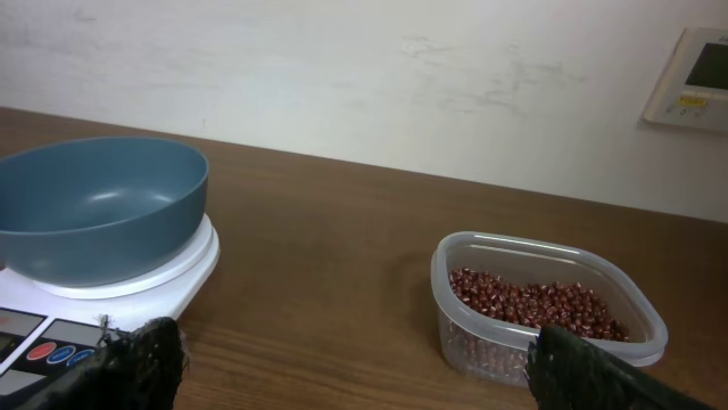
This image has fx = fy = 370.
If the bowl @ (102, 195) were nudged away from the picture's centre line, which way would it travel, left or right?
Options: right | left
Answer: left
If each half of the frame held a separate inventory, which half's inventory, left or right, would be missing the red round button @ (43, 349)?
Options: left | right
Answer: right
